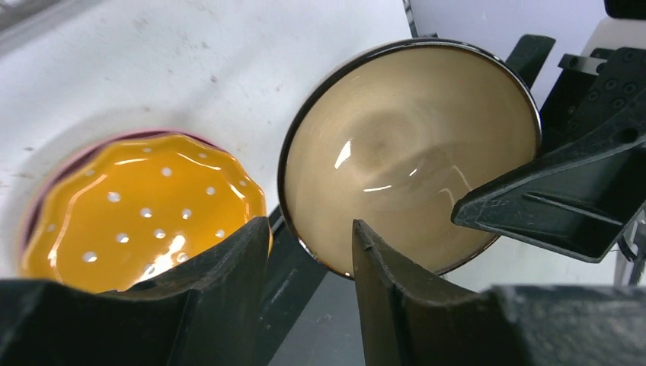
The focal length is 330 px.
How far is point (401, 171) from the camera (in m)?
0.205
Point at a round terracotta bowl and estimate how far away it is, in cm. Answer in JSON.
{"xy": [416, 125], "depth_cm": 19.7}
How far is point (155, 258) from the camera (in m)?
0.286
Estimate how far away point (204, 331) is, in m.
0.070
